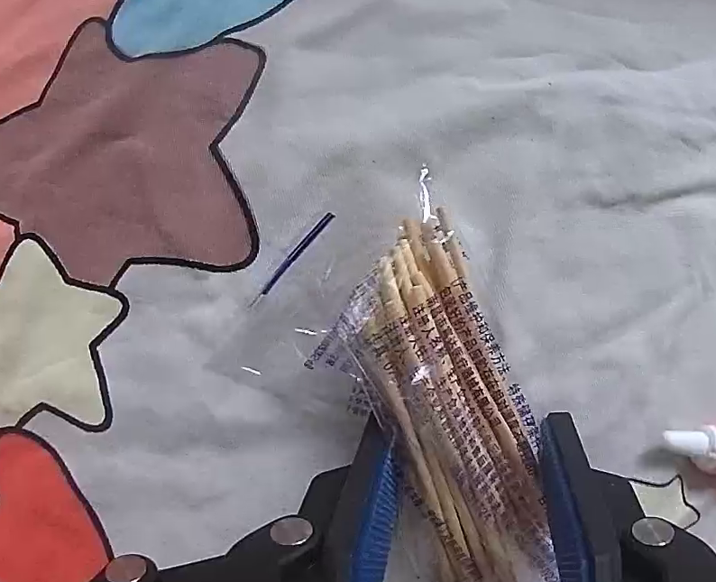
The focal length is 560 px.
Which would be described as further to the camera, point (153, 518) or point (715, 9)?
point (715, 9)

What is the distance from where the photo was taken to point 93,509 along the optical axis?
12.7cm

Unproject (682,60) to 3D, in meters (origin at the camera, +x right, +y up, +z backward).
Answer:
(0.108, 0.081, -0.155)

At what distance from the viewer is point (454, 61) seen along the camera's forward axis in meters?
0.148

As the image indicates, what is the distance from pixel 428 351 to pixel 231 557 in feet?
0.185

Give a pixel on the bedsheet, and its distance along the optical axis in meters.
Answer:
[626, 104], 0.150 meters

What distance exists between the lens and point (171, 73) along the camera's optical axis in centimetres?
14.1

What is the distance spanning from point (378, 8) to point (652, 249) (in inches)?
4.25

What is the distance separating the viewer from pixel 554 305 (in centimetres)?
14.2

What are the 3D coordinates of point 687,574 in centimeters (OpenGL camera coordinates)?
(4.5, -4.1, -6.1)

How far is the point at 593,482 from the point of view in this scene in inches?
3.47

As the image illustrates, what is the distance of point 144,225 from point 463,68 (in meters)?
0.097

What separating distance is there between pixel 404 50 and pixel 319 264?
6.5 centimetres

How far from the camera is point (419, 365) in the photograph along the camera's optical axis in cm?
11.1

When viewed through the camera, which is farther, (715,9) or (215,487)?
(715,9)

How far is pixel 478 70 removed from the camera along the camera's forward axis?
14.8 centimetres

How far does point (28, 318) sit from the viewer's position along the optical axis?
0.429 feet
